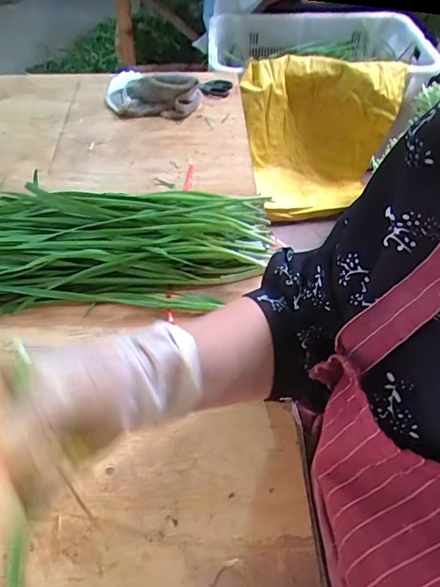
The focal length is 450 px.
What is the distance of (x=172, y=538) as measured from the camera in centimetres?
35.3

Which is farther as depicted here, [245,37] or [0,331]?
[245,37]

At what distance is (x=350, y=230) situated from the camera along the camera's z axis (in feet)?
0.896

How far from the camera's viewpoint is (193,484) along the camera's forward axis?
380 millimetres

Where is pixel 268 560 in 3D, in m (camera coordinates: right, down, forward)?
(0.037, 0.204, 0.344)

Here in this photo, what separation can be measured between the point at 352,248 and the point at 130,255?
295mm

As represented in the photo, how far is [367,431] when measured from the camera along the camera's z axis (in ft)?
0.704

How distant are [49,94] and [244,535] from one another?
84.1cm

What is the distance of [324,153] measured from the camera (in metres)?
1.557

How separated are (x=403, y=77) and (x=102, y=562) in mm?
1536

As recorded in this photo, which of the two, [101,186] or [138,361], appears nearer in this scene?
[138,361]

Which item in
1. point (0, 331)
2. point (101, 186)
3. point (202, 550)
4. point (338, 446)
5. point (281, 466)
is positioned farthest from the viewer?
point (101, 186)

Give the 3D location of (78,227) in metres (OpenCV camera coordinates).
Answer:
(-0.163, -0.076, 0.522)

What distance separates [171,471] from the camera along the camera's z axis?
38.8 centimetres

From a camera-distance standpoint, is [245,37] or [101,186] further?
[245,37]

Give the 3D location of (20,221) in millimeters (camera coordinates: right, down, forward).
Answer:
(-240, -87, 545)

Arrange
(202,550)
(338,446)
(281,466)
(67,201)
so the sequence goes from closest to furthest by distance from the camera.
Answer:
(338,446) < (202,550) < (281,466) < (67,201)

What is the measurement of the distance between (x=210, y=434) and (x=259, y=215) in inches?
10.86

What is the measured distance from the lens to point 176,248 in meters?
0.511

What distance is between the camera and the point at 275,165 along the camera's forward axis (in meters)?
1.505

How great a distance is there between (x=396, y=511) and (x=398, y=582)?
0.100 ft

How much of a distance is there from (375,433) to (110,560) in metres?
0.248

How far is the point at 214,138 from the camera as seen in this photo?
776 mm
